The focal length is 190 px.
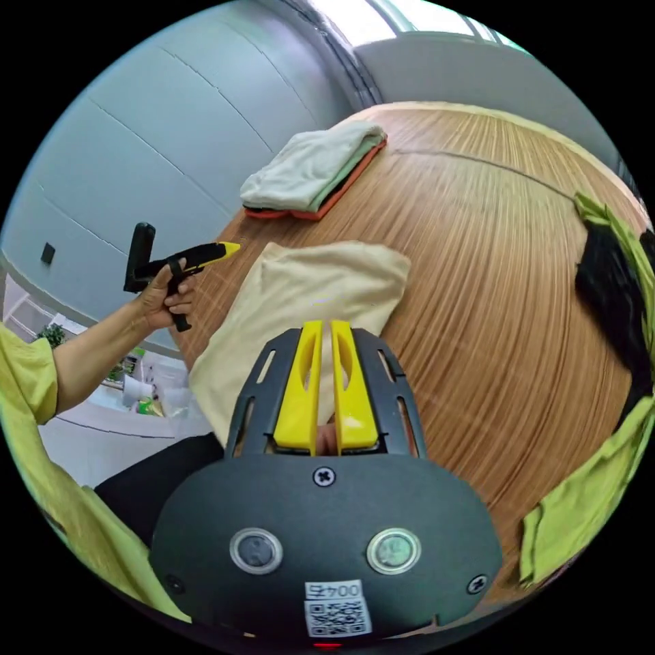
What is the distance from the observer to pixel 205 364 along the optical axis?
0.417 metres

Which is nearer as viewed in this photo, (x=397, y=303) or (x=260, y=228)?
(x=397, y=303)

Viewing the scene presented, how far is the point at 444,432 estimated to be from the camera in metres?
0.209

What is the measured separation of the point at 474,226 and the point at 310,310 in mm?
368

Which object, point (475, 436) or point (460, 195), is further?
point (460, 195)

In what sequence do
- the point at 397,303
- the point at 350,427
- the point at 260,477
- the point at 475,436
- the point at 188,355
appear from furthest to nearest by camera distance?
1. the point at 188,355
2. the point at 397,303
3. the point at 475,436
4. the point at 350,427
5. the point at 260,477

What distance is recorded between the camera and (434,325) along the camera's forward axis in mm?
263

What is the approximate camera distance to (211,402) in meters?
0.382

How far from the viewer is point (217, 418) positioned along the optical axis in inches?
14.03

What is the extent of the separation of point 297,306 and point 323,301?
0.058 m

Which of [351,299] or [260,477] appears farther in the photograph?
[351,299]

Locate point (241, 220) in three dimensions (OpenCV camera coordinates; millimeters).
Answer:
(-363, -471, 657)

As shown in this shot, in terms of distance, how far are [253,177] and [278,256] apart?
45.5 centimetres

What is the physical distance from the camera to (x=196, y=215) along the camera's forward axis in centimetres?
105.7

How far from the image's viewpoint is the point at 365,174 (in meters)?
0.465

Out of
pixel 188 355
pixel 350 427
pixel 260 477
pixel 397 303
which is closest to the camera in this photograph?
pixel 260 477

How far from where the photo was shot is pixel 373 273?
28.5cm

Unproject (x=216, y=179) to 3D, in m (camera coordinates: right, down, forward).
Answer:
(-0.860, -1.189, 1.010)

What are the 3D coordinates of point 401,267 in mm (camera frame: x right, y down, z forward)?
(115, -105, 276)

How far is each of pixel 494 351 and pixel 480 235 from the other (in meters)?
0.224

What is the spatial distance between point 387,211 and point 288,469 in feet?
1.595

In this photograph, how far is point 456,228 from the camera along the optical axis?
28.9 cm
